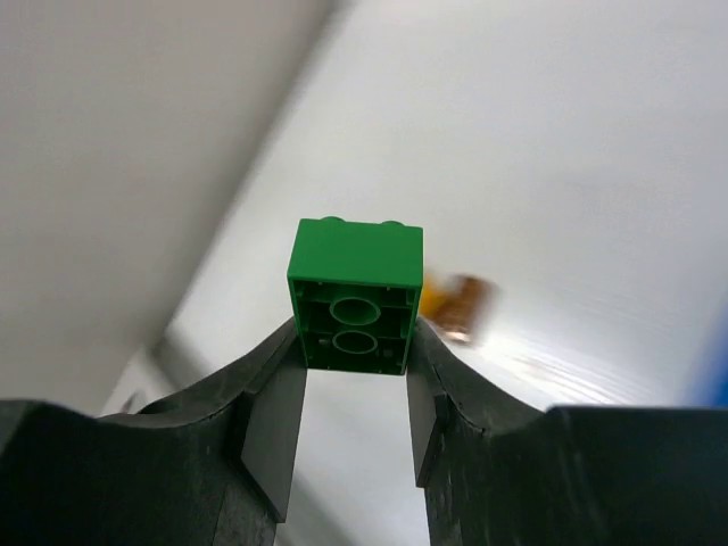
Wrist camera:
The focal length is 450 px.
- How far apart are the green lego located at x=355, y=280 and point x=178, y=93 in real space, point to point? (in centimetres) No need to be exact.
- Best guess: 75 centimeters.
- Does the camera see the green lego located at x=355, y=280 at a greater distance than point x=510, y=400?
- yes
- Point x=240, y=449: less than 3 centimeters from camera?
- no
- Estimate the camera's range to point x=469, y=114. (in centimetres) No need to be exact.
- Close to 51 centimeters.
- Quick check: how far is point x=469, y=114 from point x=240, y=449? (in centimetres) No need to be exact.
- It's about 50 centimeters.
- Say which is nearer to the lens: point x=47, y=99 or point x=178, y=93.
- Going with point x=47, y=99.
